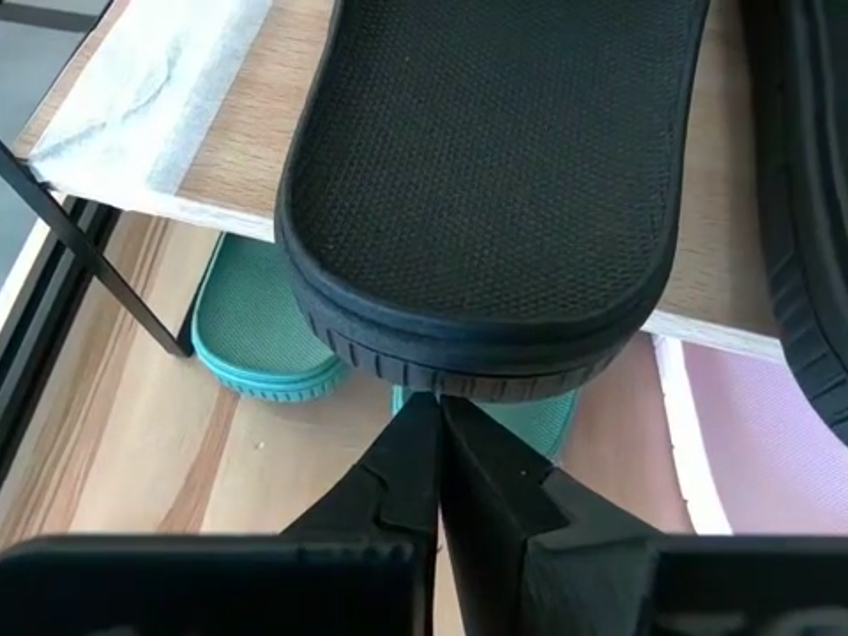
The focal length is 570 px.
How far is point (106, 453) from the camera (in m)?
0.266
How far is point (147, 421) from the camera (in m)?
0.273
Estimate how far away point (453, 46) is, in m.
0.125
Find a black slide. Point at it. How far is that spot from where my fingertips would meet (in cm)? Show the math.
Where the fingertips would meet: pixel (447, 423), depth ≈ 11.0 cm
Black slide: pixel (479, 200), depth ≈ 10.7 cm
Ahead = object depth - fingertip depth = 10.7 - 11.0 = -0.3 cm
Right of the fingertips ≈ 0.6 cm
Down from the fingertips ≈ -4.2 cm
Total distance = sqrt(ahead^2 + right^2 + down^2) = sqrt((-0.3)^2 + 0.6^2 + (-4.2)^2) = 4.3 cm
